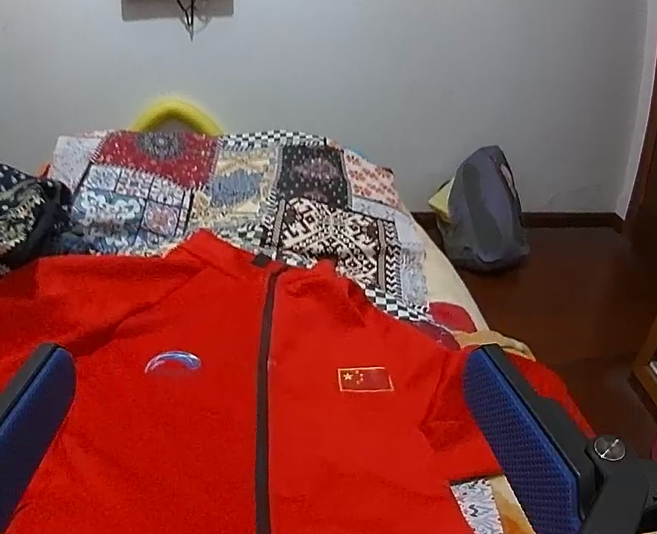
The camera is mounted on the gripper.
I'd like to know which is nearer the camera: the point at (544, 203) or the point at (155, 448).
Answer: point at (155, 448)
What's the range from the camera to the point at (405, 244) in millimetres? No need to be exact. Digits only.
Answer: 805
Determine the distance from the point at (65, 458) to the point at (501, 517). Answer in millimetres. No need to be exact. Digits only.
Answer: 380
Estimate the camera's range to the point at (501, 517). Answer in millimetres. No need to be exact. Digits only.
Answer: 347
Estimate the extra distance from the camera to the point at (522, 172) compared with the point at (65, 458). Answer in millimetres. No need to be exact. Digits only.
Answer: 1601
